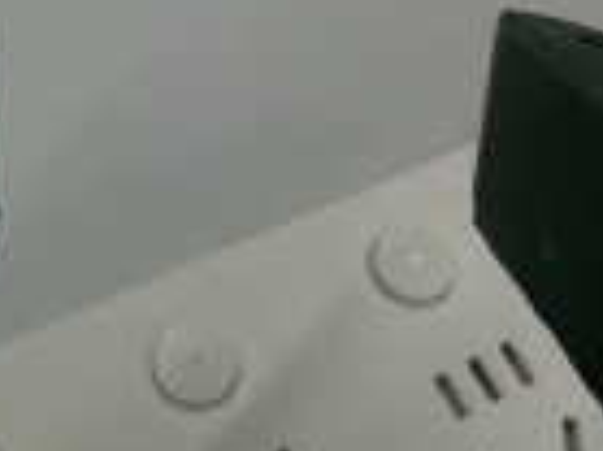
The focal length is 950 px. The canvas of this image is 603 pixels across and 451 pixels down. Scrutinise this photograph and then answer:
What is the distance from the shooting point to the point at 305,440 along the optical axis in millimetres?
157

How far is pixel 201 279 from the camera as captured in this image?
0.167 metres

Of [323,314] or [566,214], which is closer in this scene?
[566,214]

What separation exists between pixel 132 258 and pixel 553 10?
12.2cm

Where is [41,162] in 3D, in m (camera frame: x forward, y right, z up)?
(0.208, -0.059, 0.014)

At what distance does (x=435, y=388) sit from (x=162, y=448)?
46 millimetres

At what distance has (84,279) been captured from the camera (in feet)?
0.648

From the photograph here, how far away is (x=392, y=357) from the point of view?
0.540 ft

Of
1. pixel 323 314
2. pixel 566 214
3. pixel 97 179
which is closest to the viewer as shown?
pixel 566 214

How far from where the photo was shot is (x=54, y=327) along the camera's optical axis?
0.160 metres

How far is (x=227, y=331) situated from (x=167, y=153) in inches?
2.48

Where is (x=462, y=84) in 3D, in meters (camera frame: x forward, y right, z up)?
(0.228, 0.037, 0.034)

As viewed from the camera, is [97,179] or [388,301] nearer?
[388,301]

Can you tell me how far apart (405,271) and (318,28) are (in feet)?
0.279

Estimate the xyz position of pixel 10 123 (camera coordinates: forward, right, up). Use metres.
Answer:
(0.212, -0.068, 0.024)

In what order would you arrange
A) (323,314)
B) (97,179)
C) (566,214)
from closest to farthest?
(566,214), (323,314), (97,179)

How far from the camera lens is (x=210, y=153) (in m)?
0.214

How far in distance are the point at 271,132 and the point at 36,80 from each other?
2.26 inches

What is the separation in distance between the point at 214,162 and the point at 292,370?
66 millimetres

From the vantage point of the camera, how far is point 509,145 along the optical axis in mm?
110

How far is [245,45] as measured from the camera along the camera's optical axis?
0.748 ft

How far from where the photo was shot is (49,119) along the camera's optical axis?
0.213 metres

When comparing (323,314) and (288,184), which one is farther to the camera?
(288,184)
